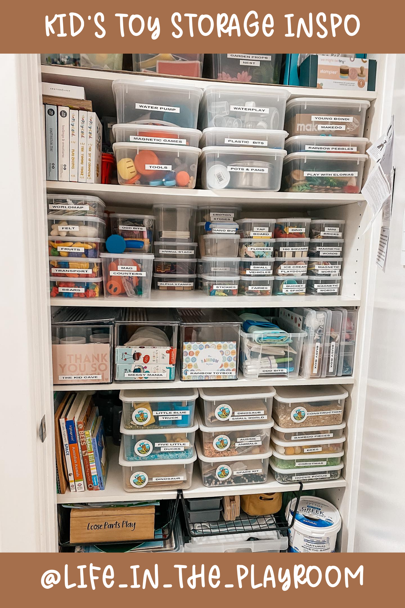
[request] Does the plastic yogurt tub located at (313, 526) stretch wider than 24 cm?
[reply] No.
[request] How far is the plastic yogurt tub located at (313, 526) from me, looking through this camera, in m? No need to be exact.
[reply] 1.44 m.
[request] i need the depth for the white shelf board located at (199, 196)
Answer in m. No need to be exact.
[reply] 1.27 m.
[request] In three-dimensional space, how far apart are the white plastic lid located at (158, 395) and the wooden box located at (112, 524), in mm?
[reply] 401 mm.
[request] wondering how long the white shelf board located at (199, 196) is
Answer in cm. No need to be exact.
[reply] 87 cm.
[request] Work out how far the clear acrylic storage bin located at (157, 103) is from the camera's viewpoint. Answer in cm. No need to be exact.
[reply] 125 cm.
